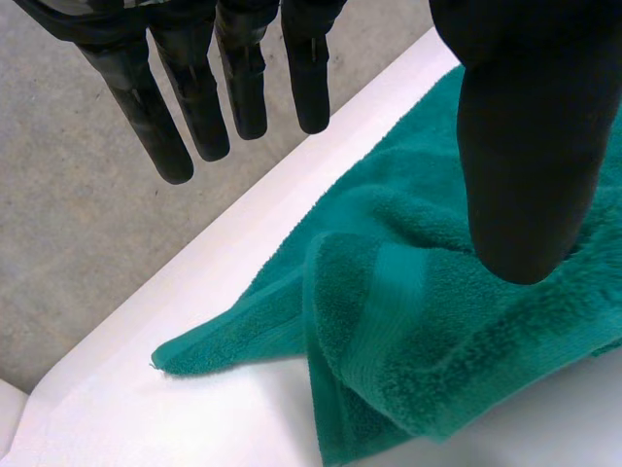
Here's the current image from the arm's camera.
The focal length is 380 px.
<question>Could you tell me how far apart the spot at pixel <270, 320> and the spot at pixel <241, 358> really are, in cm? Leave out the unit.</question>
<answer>3.8</answer>
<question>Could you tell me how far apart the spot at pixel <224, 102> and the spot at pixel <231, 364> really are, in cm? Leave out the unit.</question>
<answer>48.5</answer>
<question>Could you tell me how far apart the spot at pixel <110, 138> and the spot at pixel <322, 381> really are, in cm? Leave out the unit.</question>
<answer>53.6</answer>
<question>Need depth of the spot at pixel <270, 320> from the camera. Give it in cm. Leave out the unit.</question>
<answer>29.9</answer>
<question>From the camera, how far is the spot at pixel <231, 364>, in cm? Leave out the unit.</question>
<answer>31.1</answer>
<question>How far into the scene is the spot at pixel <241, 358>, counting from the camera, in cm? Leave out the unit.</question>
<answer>30.1</answer>
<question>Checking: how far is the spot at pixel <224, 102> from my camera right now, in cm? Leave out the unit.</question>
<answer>65.2</answer>
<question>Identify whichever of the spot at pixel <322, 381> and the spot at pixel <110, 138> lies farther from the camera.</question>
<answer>spot at pixel <110, 138></answer>
